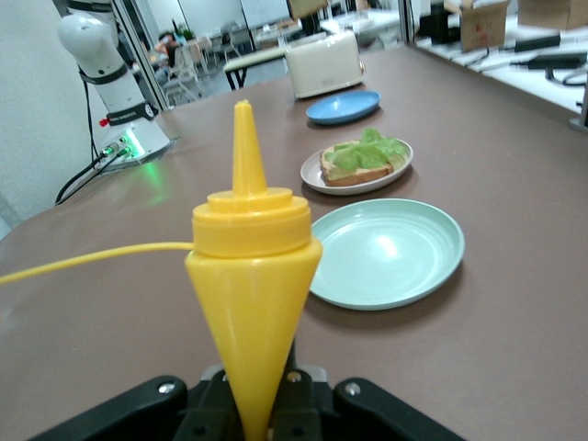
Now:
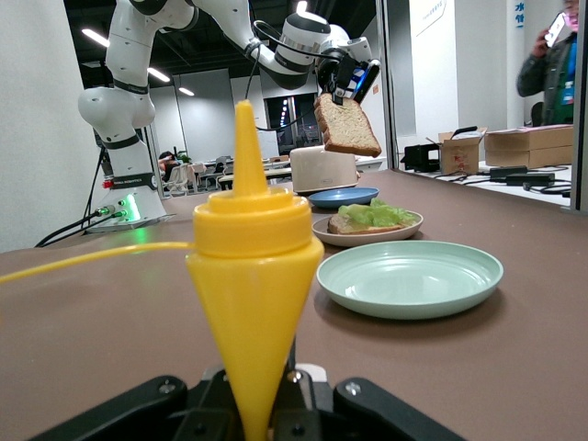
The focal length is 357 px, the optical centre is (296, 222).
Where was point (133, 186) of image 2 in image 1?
[129, 121]
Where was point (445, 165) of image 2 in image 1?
[465, 38]
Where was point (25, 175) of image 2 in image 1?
[24, 119]
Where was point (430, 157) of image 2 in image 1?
[450, 25]
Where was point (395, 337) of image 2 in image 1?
[354, 328]
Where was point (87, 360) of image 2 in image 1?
[114, 351]
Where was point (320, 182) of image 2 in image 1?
[320, 84]
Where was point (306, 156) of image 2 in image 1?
[305, 56]
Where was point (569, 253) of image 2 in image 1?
[549, 203]
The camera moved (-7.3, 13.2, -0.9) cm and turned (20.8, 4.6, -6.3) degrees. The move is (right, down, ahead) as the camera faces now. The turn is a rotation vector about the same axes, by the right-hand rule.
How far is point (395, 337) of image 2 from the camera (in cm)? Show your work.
Match in image 1: (354, 328)
Lens distortion: small
With the camera's turn undone = (354, 328) rotated by (-20.8, -4.6, 6.3) degrees = (311, 498)
Shift in y = 498 − 337 = 161 px
Pixels from centre = 498 − 222 = 276 px
Depth = (focal length × move down − pixels from centre × move ahead) ÷ shift = (357 × 13.2 − 276 × (-0.9)) ÷ 161 = (4712.4 − (-248.4)) ÷ 161 = 4960.8 ÷ 161 = 30.8 cm
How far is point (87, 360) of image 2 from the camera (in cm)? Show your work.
Match in image 1: (114, 351)
Lens distortion: small
With the camera's turn undone = (114, 351) rotated by (-20.8, -4.6, 6.3) degrees = (2, 510)
Shift in y = 510 − 360 = 150 px
Pixels from centre = 510 − 222 = 288 px
Depth = (focal length × move down − pixels from centre × move ahead) ÷ shift = (357 × 13.2 − 288 × (-0.9)) ÷ 150 = (4712.4 − (-259.2)) ÷ 150 = 4971.6 ÷ 150 = 33.1 cm
